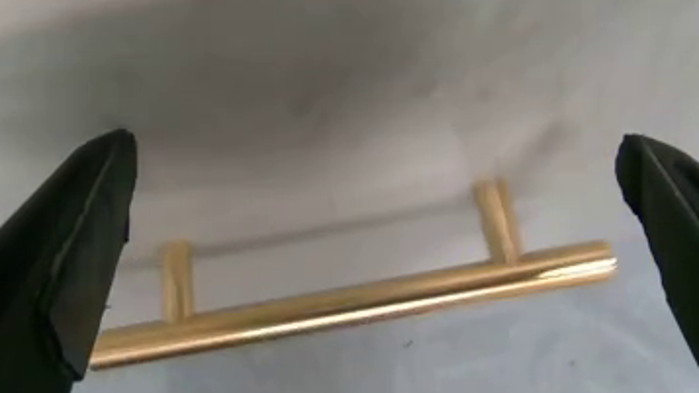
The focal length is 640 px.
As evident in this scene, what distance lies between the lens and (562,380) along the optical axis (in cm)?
58.9

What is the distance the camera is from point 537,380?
0.590 m

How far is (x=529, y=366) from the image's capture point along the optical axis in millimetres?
591

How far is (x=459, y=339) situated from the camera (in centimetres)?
59.2

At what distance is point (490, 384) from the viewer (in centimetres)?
59.1

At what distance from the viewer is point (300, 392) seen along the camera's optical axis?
0.593m

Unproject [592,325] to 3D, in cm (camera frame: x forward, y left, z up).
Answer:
(59.3, -22.0, -11.7)

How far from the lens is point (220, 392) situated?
595mm

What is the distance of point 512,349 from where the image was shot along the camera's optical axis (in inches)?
23.32

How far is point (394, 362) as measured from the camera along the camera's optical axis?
592mm
